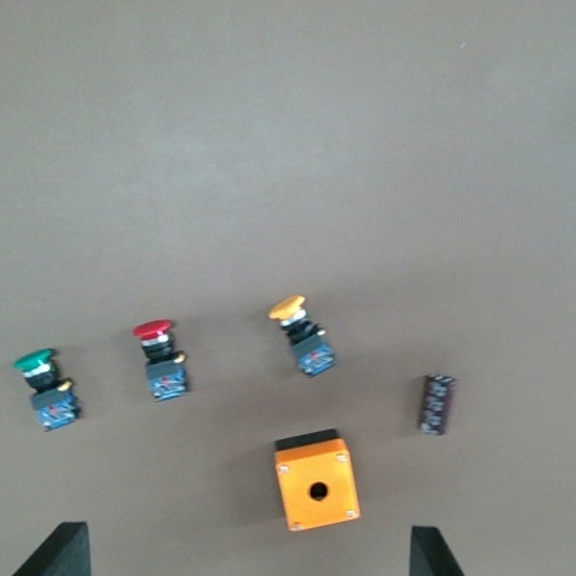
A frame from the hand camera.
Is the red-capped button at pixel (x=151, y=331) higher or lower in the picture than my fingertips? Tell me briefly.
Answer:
In the picture, the red-capped button at pixel (x=151, y=331) appears higher than the fingertips.
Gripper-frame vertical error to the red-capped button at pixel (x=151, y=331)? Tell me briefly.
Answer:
Shift 0.025 m up to line up.
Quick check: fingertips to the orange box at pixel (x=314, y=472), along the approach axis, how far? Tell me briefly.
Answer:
0.379 m along the approach axis.
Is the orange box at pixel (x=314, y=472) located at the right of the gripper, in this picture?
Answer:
Yes
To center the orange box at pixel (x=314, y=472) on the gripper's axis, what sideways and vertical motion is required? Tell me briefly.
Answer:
Move the gripper 0.037 m right and 0.118 m down.
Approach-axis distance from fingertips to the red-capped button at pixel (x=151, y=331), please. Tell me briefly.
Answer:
0.391 m more.
